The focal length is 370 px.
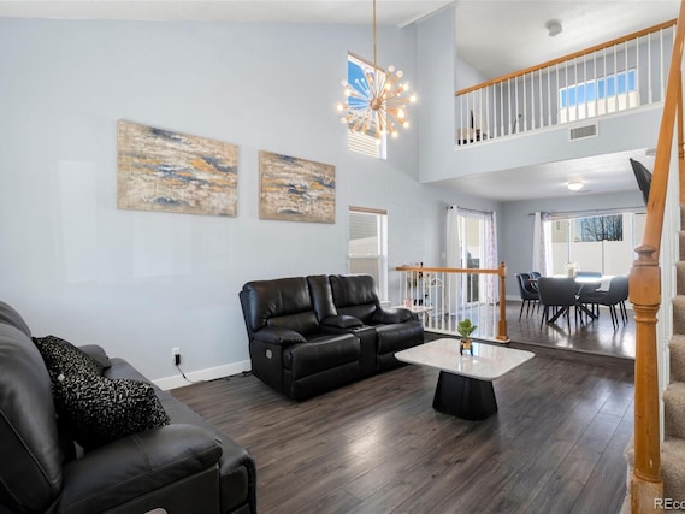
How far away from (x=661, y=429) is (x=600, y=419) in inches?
57.5

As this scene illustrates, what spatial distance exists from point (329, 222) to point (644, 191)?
10.7ft

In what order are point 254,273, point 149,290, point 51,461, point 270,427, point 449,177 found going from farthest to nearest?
1. point 449,177
2. point 254,273
3. point 149,290
4. point 270,427
5. point 51,461

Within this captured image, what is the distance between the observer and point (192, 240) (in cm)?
364

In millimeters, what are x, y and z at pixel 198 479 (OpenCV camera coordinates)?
(-508, 784, 1295)

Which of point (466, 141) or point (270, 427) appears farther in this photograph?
point (466, 141)

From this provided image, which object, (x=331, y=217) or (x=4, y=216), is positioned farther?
(x=331, y=217)

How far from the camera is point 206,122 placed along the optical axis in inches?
148

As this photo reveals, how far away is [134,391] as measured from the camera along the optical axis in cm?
139

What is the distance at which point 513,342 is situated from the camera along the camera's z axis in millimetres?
4712

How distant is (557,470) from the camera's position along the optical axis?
210 centimetres

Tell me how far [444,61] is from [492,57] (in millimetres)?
2180

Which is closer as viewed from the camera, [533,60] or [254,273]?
[254,273]

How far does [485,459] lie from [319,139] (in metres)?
3.95

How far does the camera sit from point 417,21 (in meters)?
6.08

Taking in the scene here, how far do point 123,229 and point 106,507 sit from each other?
104 inches

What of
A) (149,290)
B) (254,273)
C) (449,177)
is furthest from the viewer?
(449,177)

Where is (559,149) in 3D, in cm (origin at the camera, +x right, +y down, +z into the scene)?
(291, -144, 488)

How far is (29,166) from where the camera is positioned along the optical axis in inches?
111

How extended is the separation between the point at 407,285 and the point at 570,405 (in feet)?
10.8

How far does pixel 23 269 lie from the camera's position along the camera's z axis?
2795 millimetres

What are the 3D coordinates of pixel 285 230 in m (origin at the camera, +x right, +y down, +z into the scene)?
(-0.68, -0.32, 4.41)

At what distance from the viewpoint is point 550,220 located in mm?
8404
